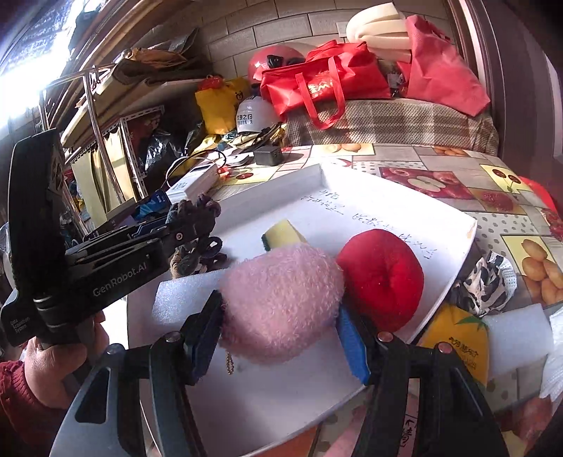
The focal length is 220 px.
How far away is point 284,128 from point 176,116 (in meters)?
0.656

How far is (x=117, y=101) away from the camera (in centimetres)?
56.8

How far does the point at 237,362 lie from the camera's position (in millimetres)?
136

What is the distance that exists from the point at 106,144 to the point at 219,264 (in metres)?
1.188

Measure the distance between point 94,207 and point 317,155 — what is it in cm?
162.8

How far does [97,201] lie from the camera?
1109 millimetres

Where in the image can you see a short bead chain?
(229,364)

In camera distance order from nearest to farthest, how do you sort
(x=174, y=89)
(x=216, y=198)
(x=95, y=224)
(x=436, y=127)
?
(x=216, y=198), (x=436, y=127), (x=174, y=89), (x=95, y=224)

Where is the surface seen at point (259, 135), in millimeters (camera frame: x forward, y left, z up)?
(754, 75, 392)

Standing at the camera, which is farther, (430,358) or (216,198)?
(216,198)

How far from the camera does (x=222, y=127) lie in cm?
81.5

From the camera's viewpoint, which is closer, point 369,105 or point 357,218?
point 357,218

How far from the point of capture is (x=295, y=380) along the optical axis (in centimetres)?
11.9

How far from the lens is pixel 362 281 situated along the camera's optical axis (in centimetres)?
11.7

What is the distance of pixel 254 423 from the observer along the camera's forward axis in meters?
0.097

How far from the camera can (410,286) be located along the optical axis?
0.109 metres

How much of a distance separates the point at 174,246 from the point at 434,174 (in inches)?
16.57

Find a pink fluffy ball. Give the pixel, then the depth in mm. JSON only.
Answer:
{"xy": [282, 299], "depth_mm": 95}

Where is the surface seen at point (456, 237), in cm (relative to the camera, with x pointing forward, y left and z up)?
(16.6, -18.0, 0.1)
